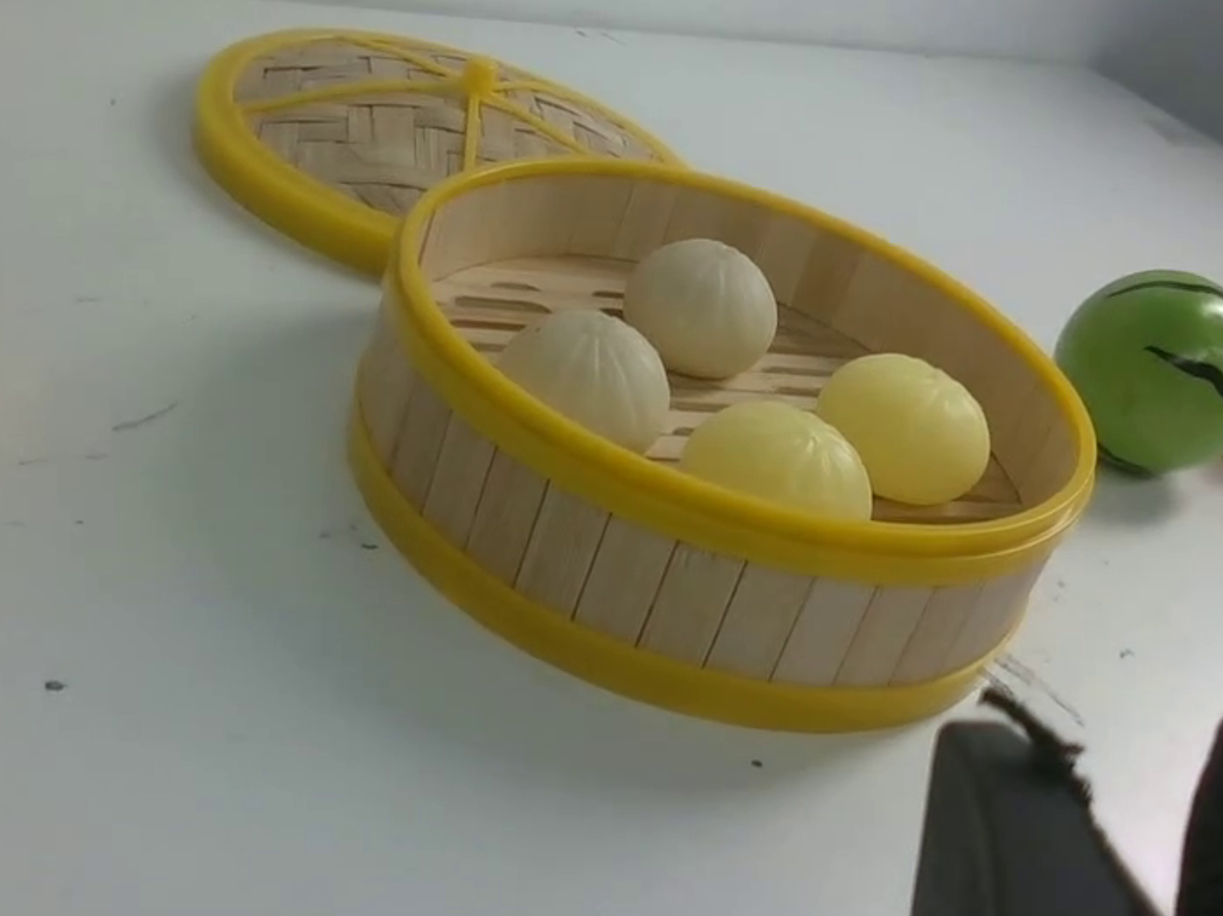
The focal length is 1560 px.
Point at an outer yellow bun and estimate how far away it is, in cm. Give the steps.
Position in the image: (897, 403)
Opposite edges: (860, 357), (961, 494)
Apparent span = sqrt((961 - 860)^2 + (494 - 357)^2) = 170 px
Physical span ≈ 5.3 cm
Distance from the camera = focal length * physical span / apparent span = 1560 * 5.3 / 170 = 48.6 cm
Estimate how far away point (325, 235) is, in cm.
58.3
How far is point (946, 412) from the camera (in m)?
0.486
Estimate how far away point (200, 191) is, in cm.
60.8
